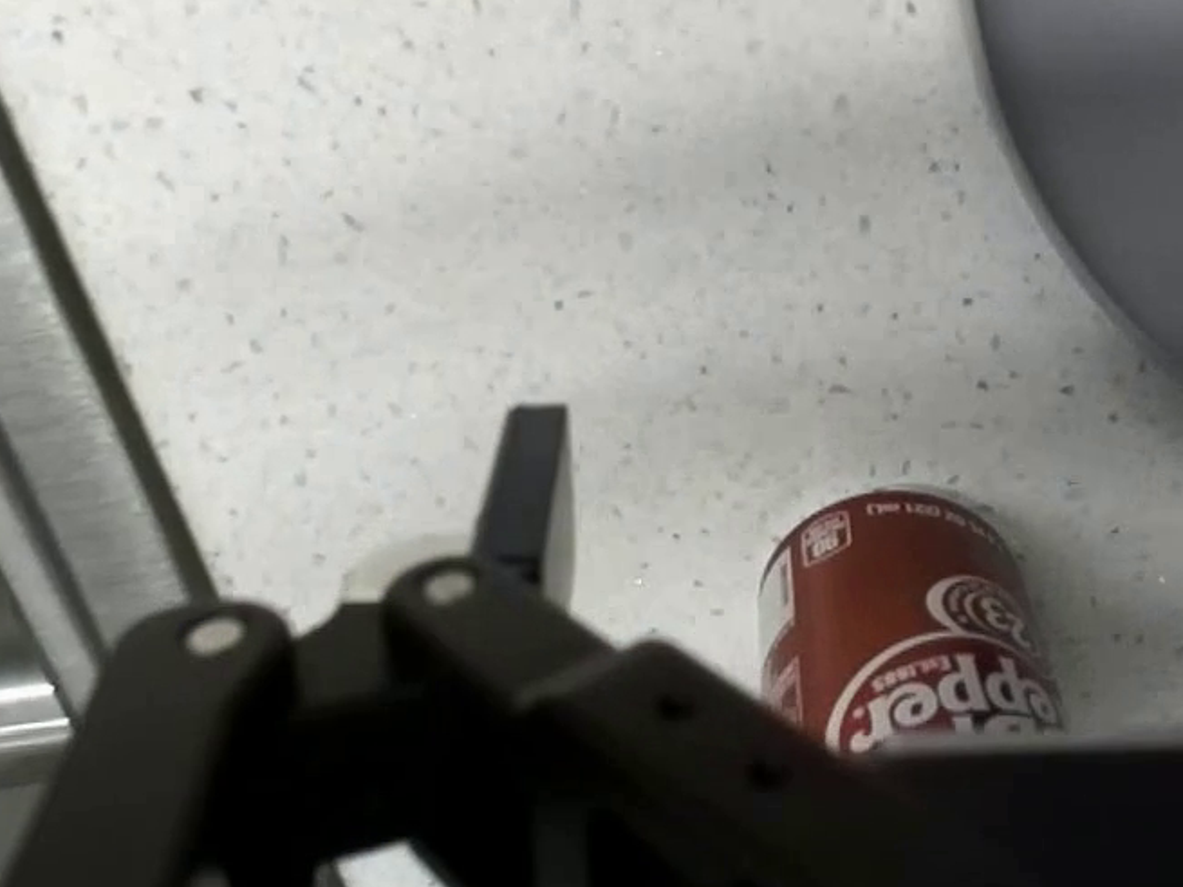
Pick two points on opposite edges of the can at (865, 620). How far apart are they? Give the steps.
Physical size ≈ 5.1 cm
Edge pixels: (761, 632), (1026, 604)
Size in pixels = √((1026 − 761)² + (632 − 604)²) = 266 px
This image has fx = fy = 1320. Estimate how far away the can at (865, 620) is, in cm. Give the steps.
Depth = focal length × physical size ÷ size in pixels = 1320 × 5.1 ÷ 266 = 25.3 cm
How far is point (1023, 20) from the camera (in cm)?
23.0
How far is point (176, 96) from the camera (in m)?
0.25
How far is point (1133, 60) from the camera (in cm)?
23.7
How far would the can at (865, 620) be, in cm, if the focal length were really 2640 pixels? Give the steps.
Depth = focal length × physical size ÷ size in pixels = 2640 × 5.1 ÷ 266 = 50.6 cm
